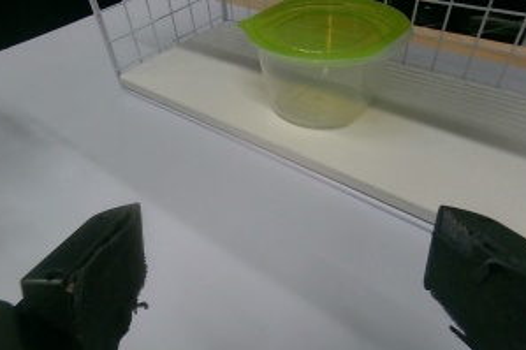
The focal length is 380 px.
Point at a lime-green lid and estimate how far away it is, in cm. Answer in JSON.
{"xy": [308, 30], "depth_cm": 26.2}
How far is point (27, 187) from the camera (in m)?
0.283
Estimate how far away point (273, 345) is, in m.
0.186
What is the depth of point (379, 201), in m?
0.238
